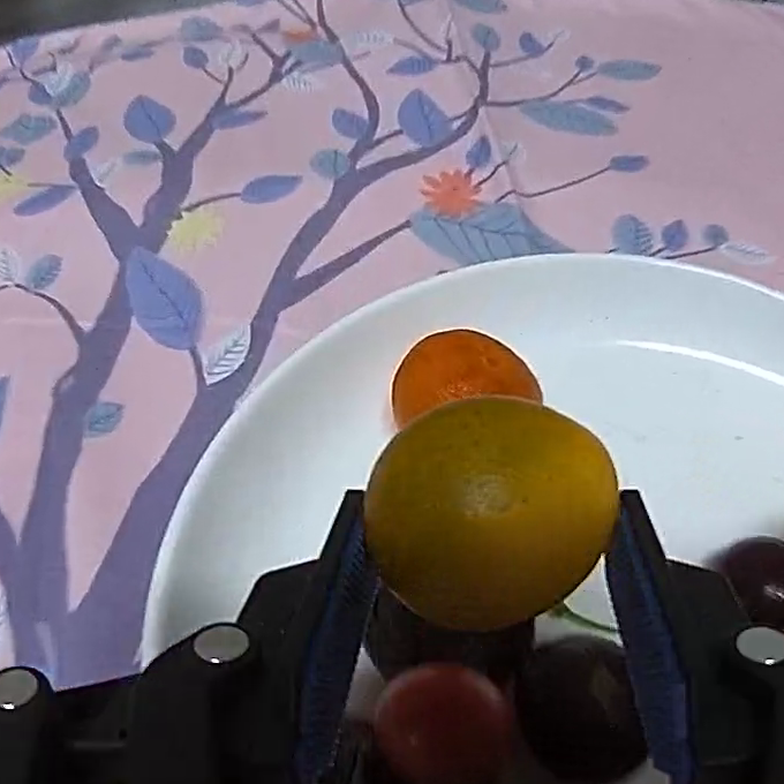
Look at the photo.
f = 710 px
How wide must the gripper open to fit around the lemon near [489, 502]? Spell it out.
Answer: Four centimetres
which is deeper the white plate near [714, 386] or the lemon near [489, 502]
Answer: The white plate
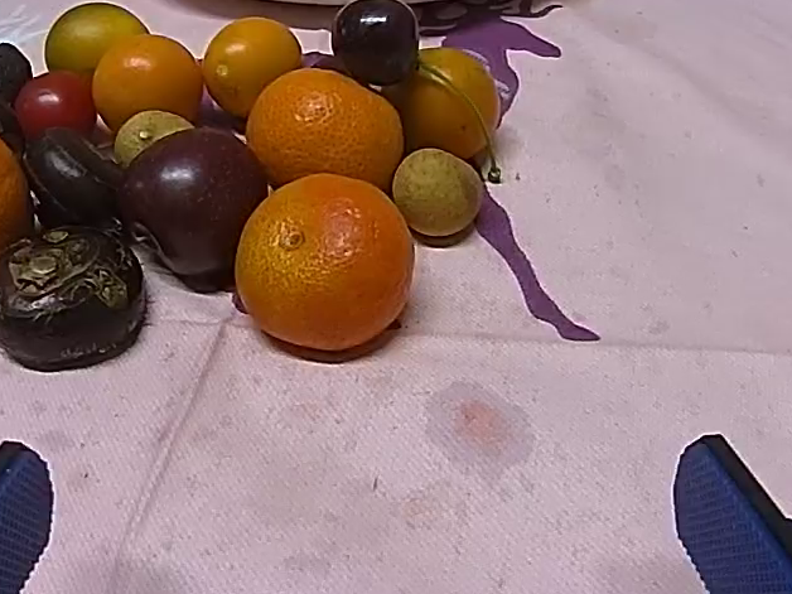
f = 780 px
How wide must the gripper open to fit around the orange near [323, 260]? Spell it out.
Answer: Four centimetres
